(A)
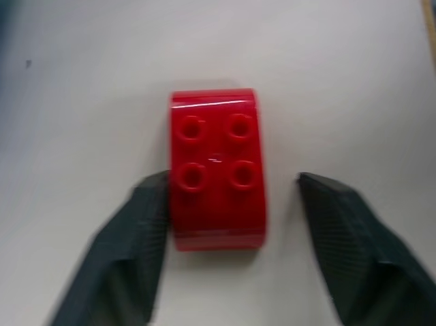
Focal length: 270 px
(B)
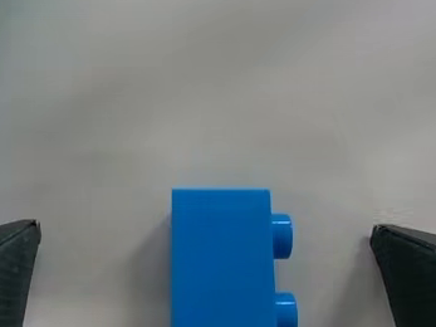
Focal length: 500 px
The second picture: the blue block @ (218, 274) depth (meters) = 0.085
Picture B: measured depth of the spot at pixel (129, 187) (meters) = 0.104
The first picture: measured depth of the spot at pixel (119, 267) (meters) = 0.061
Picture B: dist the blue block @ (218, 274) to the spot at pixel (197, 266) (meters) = 0.004
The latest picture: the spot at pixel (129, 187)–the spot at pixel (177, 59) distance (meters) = 0.031
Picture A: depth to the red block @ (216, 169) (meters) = 0.085
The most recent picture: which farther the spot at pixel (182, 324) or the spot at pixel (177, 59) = spot at pixel (177, 59)
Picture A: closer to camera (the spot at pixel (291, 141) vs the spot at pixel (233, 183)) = spot at pixel (233, 183)
